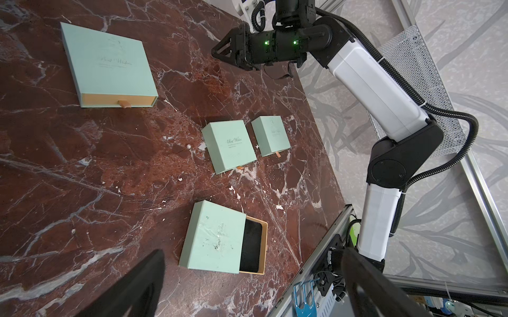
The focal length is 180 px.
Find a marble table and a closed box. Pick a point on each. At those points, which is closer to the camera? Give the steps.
Marble table: pixel (82, 178), depth ≈ 22.3 cm
Closed box: pixel (228, 146), depth ≈ 35.1 cm
Comparison: 22.3 < 35.1
Closer to the camera: marble table
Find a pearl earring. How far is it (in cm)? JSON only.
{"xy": [189, 147], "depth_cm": 33.4}
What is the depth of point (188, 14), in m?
0.426
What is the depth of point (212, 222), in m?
0.287
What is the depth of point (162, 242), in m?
0.263
